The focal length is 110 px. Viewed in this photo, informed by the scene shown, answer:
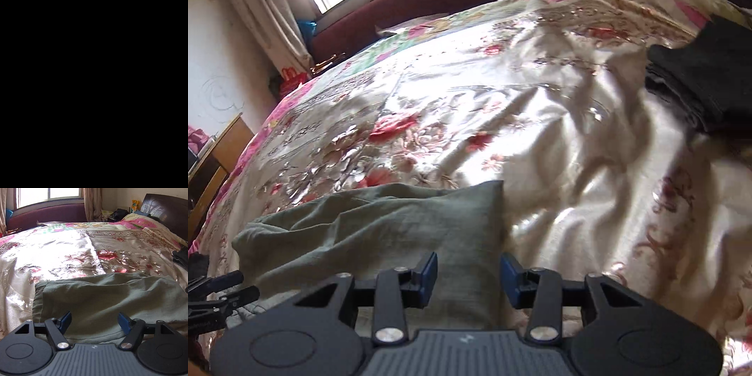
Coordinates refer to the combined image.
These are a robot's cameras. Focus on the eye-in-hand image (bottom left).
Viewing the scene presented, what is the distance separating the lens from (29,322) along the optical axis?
0.080 meters

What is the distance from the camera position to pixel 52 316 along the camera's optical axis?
0.156m

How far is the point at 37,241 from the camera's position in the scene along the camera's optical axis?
0.567 m

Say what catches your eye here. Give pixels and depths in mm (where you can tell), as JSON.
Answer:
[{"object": "maroon bench", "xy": [47, 217], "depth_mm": 1641}, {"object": "dark headboard", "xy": [180, 214]}, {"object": "floral bedspread", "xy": [50, 253], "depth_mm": 430}]

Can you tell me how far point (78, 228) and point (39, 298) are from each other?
830 millimetres

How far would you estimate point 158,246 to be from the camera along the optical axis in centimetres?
65.0

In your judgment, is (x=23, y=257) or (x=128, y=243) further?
(x=128, y=243)

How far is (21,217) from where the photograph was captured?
4.695 ft

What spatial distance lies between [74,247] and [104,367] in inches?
19.93

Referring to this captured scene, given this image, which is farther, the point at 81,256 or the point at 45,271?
the point at 81,256

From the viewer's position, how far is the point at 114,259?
414 millimetres

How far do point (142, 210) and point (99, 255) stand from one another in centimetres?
151.0

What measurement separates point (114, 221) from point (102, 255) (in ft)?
4.645

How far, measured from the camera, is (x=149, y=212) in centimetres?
113.4

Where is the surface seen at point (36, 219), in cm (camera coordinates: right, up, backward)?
(-108.1, 120.5, -157.8)

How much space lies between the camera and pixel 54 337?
6.6cm

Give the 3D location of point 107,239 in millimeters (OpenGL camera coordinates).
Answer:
(84, 267, -632)

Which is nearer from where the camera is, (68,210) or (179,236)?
(179,236)
